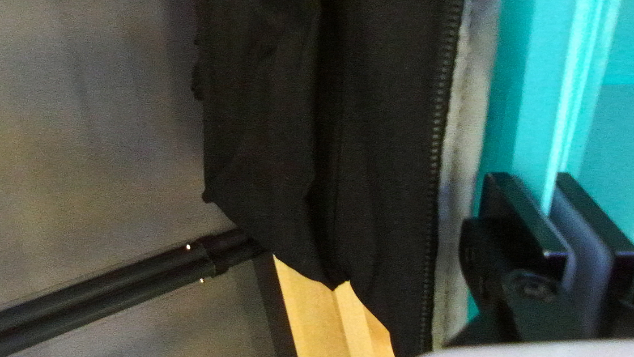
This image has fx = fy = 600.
Prompt: Tell me the distance between pixel <83, 137> and pixel <330, 318>. [cm]
Response: 35.6 cm

Prompt: Which is further into the scene, pixel <141, 166> or pixel <330, 318>?
Response: Pixel <141, 166>

Prompt: What is the true 3D distance from pixel <141, 166> to pixel <103, 306>, in cm?
Response: 16.9 cm

Prompt: Can you tell how far pixel <105, 259> is from the camera, in cm?
Response: 68.4 cm

